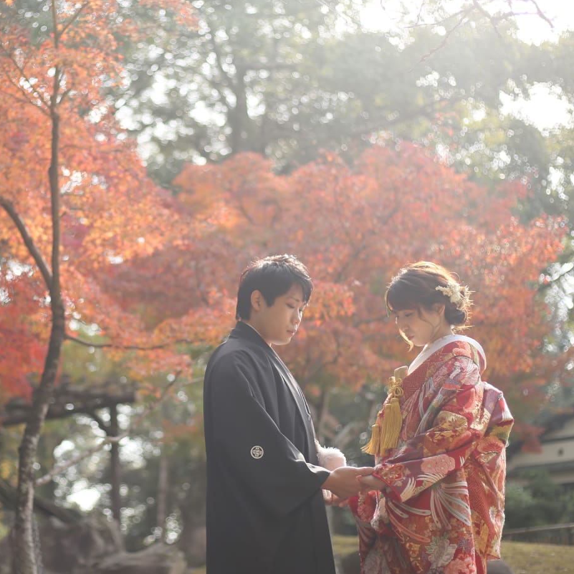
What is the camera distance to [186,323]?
7.79 meters

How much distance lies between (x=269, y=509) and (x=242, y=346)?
658 millimetres

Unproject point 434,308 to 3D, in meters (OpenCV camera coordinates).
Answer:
(0.62, 0.09, 3.21)

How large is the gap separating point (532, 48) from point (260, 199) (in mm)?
4470

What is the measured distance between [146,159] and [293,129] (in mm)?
3492

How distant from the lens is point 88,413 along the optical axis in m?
13.7

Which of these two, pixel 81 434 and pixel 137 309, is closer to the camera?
pixel 137 309

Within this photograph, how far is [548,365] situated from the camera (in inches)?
468

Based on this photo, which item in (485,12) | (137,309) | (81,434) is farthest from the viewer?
(81,434)

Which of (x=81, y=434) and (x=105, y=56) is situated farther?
(x=81, y=434)

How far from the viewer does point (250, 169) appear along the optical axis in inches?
479

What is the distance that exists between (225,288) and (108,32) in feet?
12.0

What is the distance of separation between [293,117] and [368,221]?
5981 mm

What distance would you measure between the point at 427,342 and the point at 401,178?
263 inches

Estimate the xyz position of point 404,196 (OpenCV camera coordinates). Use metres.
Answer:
(1.47, -1.14, 9.61)

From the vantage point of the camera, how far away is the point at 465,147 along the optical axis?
12.5 metres

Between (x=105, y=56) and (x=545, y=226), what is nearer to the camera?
(x=105, y=56)

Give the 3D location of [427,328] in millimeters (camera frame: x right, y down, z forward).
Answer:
(588, 172, 3220)

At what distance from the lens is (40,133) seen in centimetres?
702

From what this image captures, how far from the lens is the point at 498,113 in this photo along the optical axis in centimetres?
1193

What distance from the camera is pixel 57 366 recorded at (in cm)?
670

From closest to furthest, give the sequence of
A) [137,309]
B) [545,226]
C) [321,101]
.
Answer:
[545,226] < [137,309] < [321,101]

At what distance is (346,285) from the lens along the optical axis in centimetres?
856
